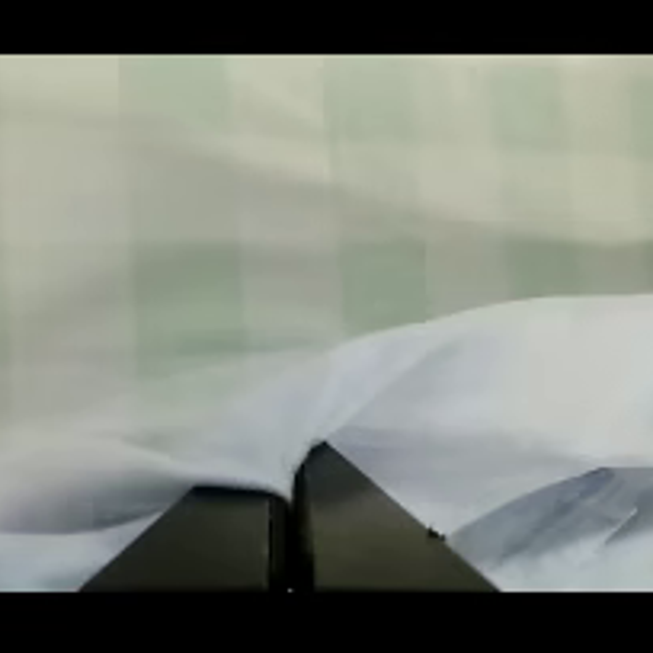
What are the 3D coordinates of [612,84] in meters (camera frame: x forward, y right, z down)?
(0.340, 0.125, -0.105)

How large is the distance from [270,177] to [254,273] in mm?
35

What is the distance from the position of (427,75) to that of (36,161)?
0.152 m

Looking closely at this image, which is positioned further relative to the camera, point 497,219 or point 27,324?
point 497,219

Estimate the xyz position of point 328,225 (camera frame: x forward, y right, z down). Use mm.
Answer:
(278, 1, -36)

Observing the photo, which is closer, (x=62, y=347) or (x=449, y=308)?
(x=62, y=347)

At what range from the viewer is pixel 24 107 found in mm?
239

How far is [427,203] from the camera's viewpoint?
0.971 feet

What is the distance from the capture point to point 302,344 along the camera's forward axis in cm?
27.0

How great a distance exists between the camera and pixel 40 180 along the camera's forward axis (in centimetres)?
23.9

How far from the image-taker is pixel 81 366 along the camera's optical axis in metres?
0.239

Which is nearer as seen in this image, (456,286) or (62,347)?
(62,347)

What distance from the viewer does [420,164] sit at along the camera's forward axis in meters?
0.296

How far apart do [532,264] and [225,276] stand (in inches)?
5.08

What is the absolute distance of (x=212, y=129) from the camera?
10.37 inches

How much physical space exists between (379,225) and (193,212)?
7.0 cm

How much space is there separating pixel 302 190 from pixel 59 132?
8.4cm

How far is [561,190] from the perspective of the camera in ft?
1.061

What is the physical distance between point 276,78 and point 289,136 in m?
0.021

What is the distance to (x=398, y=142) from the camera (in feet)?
0.963

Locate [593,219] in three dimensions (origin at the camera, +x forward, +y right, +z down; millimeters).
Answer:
(330, 113, -45)
